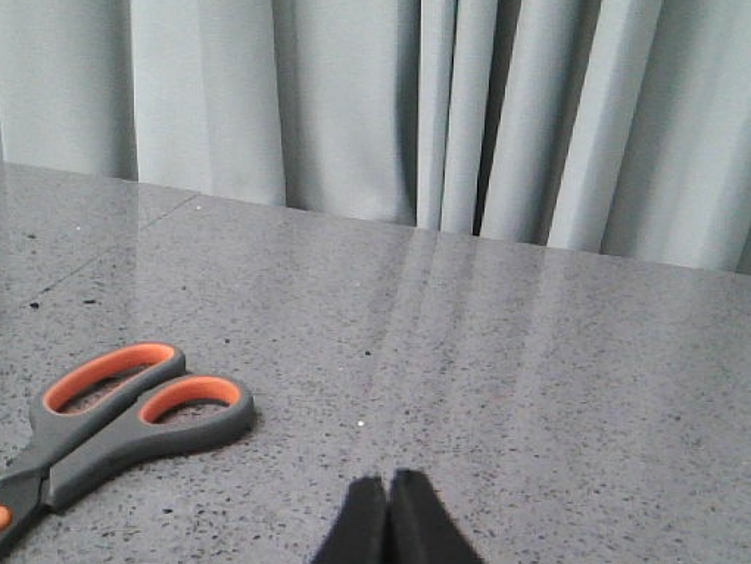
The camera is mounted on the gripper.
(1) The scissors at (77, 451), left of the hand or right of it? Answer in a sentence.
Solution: Aligning the TCP with the scissors at (77, 451) requires a shift to the left.
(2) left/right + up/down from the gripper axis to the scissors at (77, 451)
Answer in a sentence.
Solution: To line the gripper up with the scissors at (77, 451) in its own frame, it should move 109 millimeters to the left and 57 millimeters down.
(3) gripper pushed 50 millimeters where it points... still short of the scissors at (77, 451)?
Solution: yep
